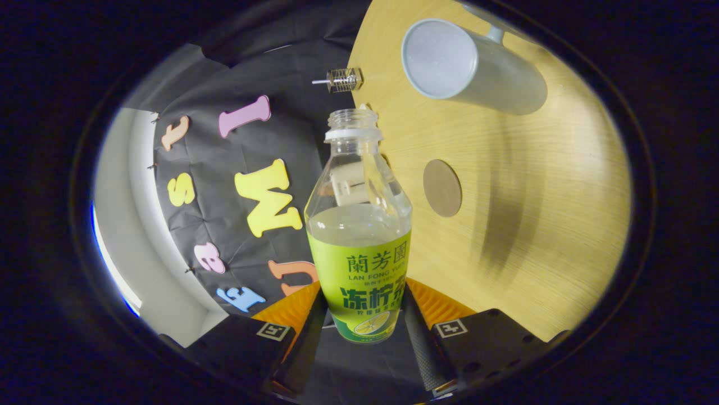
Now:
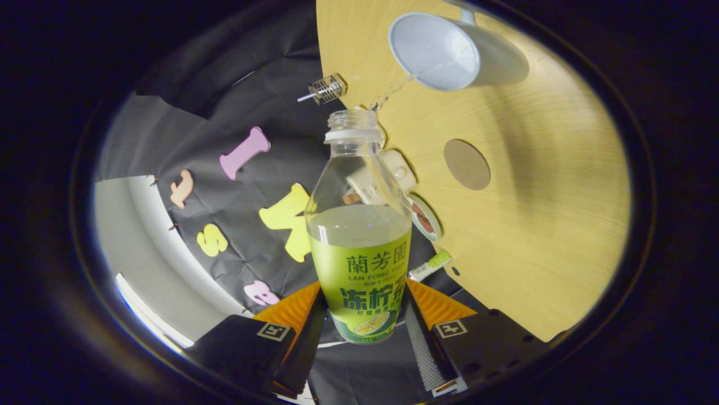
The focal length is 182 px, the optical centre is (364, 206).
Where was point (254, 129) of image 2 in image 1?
[262, 97]
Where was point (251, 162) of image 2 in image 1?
[247, 126]
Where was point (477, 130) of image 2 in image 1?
[464, 155]
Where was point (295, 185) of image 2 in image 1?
[278, 161]
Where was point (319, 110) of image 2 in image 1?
[327, 97]
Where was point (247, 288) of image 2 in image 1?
[197, 248]
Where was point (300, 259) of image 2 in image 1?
[257, 233]
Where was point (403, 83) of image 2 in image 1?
[413, 93]
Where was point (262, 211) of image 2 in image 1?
[238, 176]
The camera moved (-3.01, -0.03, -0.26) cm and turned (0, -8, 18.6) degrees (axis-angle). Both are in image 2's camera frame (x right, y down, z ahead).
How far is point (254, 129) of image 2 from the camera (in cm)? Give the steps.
Same point in image 1: (262, 97)
Lens distortion: too large to triangulate
Depth ≈ 65.1 cm
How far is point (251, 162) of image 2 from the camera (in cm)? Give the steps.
Same point in image 1: (247, 126)
Lens distortion: too large to triangulate
Depth ≈ 69.2 cm
